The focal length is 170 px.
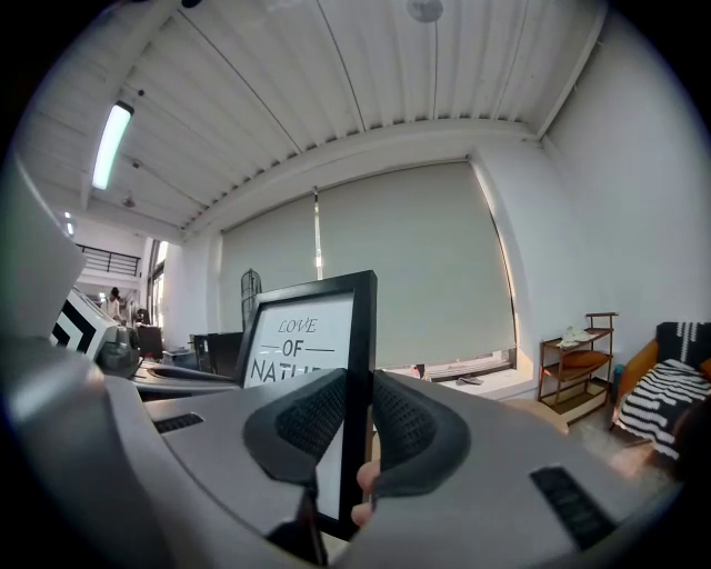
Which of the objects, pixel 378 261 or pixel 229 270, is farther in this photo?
pixel 229 270

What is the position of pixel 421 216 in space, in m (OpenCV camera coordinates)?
(0.641, -0.701, 1.578)

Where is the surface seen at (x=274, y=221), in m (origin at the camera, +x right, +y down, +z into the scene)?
(-1.113, -0.853, 2.046)

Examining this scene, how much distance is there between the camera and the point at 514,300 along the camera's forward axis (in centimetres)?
125.8

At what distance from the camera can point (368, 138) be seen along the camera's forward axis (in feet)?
4.84

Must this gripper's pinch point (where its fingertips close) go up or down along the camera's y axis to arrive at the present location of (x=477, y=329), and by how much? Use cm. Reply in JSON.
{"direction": "down", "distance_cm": 35.6}

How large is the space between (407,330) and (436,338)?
27.8 cm

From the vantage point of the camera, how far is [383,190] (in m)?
1.71

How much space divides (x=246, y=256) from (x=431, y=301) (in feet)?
8.00

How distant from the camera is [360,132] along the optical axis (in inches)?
58.98

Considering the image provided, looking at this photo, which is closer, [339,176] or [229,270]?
[339,176]

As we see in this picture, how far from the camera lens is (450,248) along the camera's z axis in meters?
1.48

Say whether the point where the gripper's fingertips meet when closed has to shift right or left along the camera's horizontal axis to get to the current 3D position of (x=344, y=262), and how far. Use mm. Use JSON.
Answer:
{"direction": "left", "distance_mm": 130}

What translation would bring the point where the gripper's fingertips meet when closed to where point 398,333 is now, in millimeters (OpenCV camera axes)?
(382, 402, 1416)

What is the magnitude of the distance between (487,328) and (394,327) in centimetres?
88.3

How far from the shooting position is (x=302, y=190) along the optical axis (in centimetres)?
191.1

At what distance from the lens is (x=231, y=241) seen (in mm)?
2273

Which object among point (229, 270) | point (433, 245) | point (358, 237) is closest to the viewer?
point (433, 245)

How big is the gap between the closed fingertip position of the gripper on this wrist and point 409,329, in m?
1.52

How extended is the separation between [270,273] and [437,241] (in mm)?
1935

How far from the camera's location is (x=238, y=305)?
2.09 m

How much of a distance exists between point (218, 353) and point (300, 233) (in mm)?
1565

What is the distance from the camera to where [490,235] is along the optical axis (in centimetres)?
139.0

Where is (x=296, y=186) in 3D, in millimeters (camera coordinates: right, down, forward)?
(-772, -1235, 1853)

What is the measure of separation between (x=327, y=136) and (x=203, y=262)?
100.71 inches

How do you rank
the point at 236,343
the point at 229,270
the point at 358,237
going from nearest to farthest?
the point at 236,343
the point at 358,237
the point at 229,270
